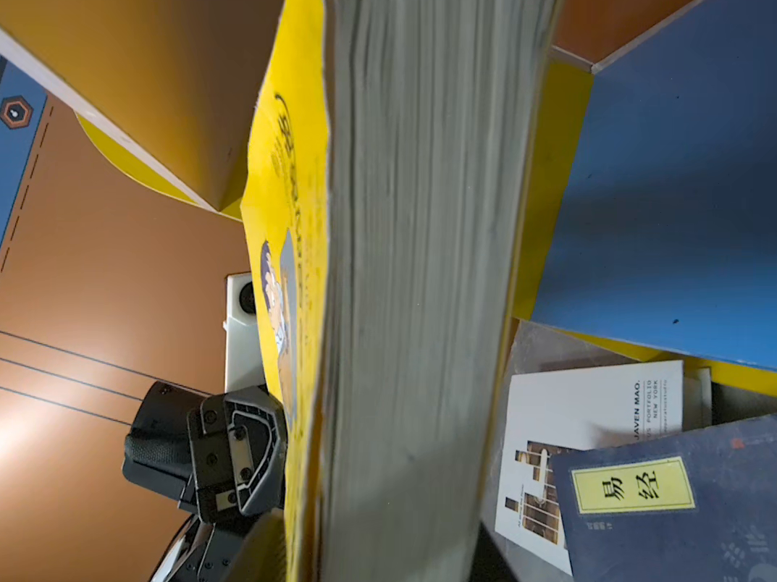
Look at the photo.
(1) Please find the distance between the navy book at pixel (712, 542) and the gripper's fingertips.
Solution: 0.327 m from the fingertips.
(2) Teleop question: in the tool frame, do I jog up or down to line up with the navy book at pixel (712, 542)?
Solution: Go down.
